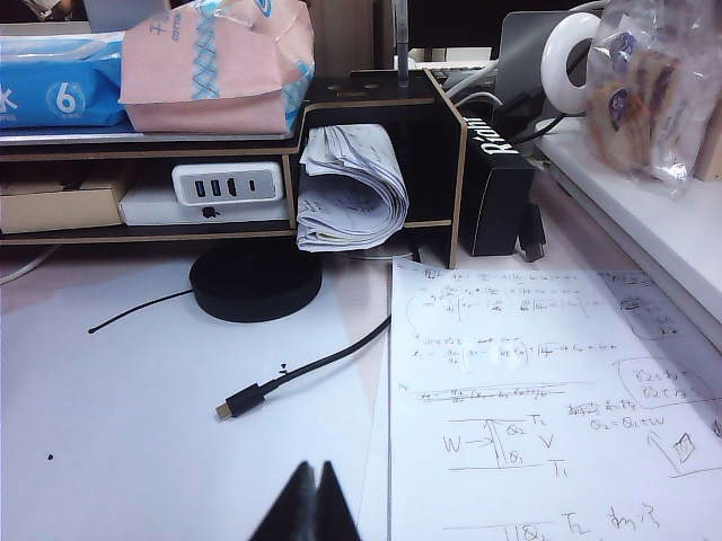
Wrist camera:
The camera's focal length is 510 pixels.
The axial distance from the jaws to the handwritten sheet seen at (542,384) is 16.7 centimetres.
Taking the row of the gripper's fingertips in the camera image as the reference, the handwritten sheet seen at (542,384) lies above it.
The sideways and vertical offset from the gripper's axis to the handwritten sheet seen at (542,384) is 11.0 centimetres to the right and 13.9 centimetres down.
